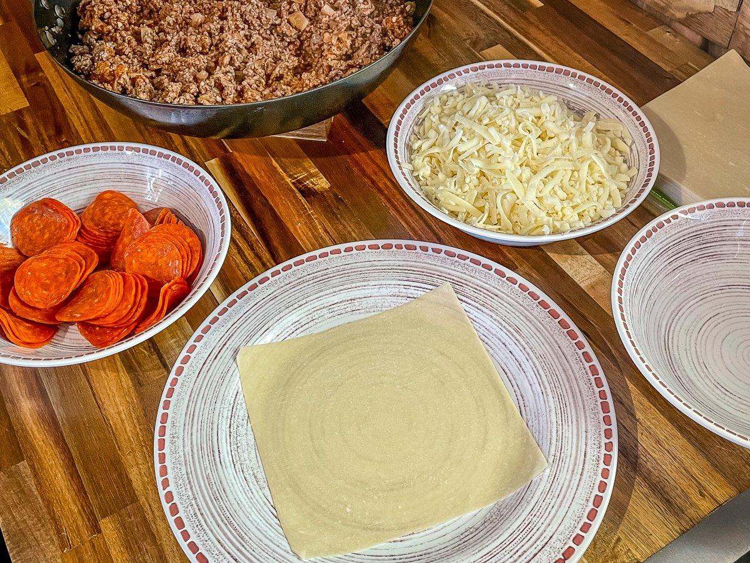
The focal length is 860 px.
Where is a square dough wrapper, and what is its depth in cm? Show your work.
Pixel: (383, 425)
Edges: (257, 446), (514, 408)
Size in the image = sqrt((514 - 257)^2 + (446 - 408)^2) = 260 px
Real size: about 15.8 cm
Distance = focal length * real size / size in the image = 860 * 15.8 / 260 = 52.3 cm
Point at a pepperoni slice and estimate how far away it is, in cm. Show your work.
Pixel: (42, 226)
Edges: (10, 236), (77, 215)
Size in the image = sqrt((77 - 10)^2 + (236 - 215)^2) = 70 px
Real size: about 4.8 cm
Distance = focal length * real size / size in the image = 860 * 4.8 / 70 = 59.0 cm
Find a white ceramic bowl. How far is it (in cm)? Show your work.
Pixel: (547, 82)
Edges: (387, 127), (655, 136)
Size in the image = sqrt((655 - 387)^2 + (136 - 127)^2) = 268 px
Real size: about 20.2 cm
Distance = focal length * real size / size in the image = 860 * 20.2 / 268 = 64.8 cm
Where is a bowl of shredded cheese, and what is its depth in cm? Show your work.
Pixel: (522, 152)
Edges: (387, 141), (657, 161)
Size in the image = sqrt((657 - 387)^2 + (161 - 141)^2) = 271 px
Real size: about 19.6 cm
Distance = focal length * real size / size in the image = 860 * 19.6 / 271 = 62.2 cm
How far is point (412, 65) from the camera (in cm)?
73.9
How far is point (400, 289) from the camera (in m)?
0.577
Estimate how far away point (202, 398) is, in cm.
53.6
